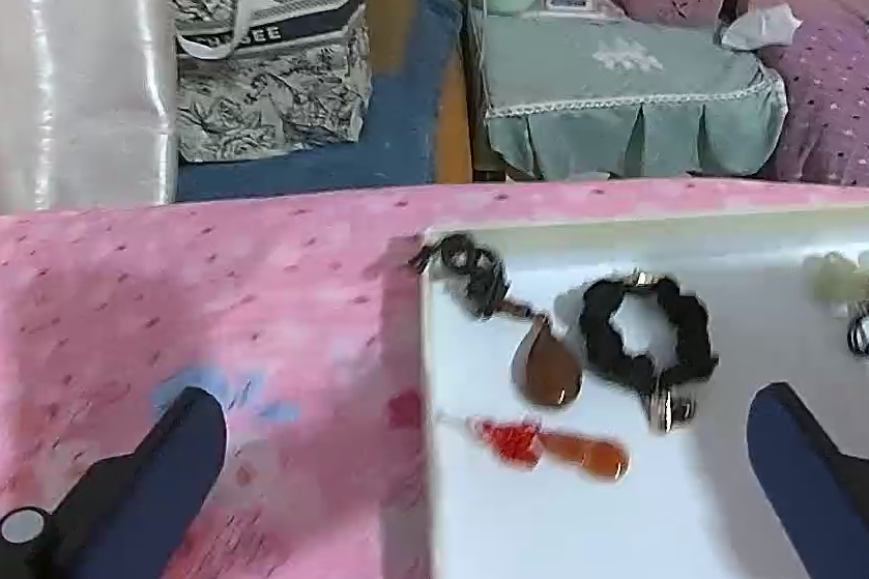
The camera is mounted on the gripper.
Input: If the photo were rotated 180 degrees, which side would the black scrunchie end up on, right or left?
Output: left
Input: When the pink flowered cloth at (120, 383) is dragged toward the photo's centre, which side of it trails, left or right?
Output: left
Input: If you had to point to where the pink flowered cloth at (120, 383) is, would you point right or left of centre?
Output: left
